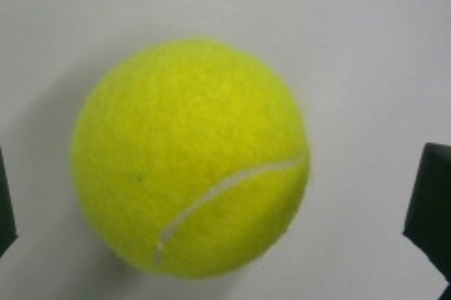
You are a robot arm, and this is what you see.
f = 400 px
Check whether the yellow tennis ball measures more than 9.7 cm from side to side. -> no
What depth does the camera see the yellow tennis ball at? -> 9 cm
